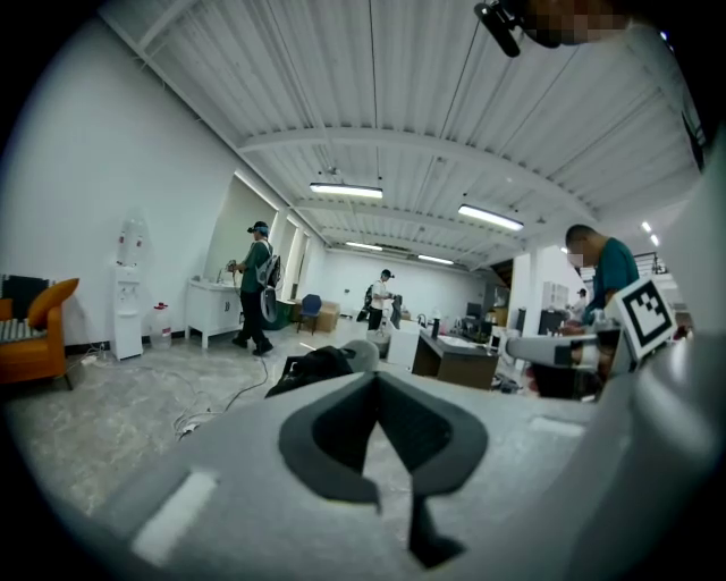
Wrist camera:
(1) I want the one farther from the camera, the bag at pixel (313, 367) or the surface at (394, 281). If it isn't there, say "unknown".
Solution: The surface at (394, 281).
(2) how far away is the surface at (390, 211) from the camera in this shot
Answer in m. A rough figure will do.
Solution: ~3.3 meters.
